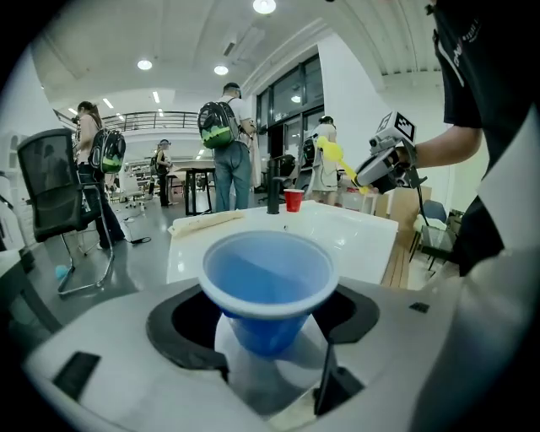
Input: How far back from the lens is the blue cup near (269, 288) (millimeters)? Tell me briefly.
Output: Looking through the camera, the blue cup near (269, 288) is about 111 millimeters away.
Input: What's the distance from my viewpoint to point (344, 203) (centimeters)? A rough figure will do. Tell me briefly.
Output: Along the camera's viewing axis, point (344, 203) is 169 centimeters out.
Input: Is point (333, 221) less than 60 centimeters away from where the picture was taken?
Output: yep
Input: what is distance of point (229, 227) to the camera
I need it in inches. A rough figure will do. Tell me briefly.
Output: Point (229, 227) appears at a camera distance of 12 inches.
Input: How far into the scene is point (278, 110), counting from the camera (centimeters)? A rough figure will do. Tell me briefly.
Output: From the lens, point (278, 110) is about 379 centimeters away.
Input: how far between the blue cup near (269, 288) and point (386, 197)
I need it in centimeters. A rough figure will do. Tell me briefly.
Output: As the crow flies, the blue cup near (269, 288) to point (386, 197) is 262 centimeters.
